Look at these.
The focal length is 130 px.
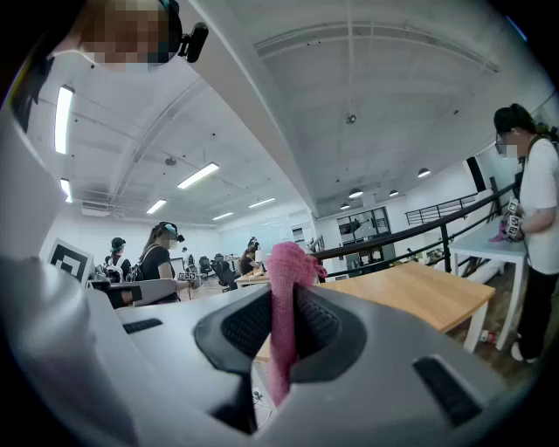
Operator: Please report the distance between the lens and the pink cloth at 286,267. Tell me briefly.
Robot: Its depth is about 10 centimetres.
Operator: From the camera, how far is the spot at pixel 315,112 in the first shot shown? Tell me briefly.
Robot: About 213 centimetres.
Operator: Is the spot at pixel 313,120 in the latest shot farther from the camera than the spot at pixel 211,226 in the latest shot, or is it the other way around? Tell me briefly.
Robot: It's the spot at pixel 211,226 in the latest shot.
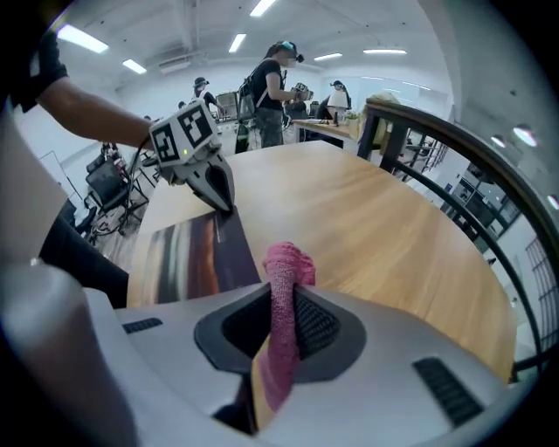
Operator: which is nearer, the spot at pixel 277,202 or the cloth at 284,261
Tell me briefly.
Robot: The cloth at 284,261 is the nearer one.
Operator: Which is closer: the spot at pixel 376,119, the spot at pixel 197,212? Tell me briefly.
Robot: Closer: the spot at pixel 197,212
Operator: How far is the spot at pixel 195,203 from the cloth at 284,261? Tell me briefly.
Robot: About 29 centimetres.
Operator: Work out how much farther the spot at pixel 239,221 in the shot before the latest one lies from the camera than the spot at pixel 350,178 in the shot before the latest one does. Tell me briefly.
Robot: Depth difference is 166 centimetres.
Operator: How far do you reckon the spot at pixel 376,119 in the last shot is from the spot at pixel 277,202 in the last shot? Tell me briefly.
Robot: Around 63 centimetres.
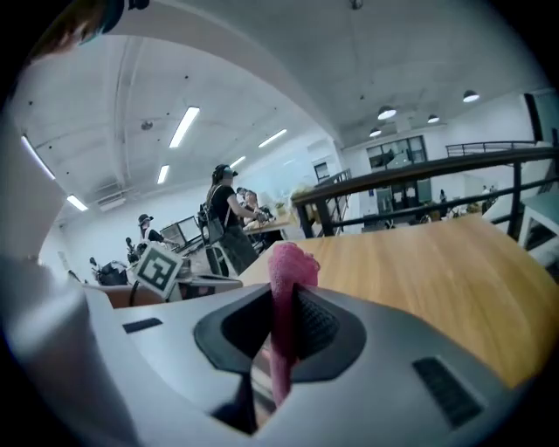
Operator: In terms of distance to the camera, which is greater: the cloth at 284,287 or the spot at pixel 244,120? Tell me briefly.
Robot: The spot at pixel 244,120 is the farther one.
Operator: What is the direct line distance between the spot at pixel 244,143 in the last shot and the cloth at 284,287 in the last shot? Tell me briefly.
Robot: About 620 centimetres, straight-line.
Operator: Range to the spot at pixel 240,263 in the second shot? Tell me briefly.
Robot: I'd say 19 centimetres.
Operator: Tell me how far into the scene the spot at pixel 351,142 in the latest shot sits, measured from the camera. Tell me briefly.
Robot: The camera is 486 centimetres from the spot at pixel 351,142 in the latest shot.
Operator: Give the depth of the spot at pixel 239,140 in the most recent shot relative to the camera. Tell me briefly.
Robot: It's about 465 centimetres away.
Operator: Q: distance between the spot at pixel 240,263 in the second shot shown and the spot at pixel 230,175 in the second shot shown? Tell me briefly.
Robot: It comes to 17 centimetres.
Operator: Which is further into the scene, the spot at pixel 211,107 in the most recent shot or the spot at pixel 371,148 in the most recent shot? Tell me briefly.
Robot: The spot at pixel 371,148 in the most recent shot lies farther out.
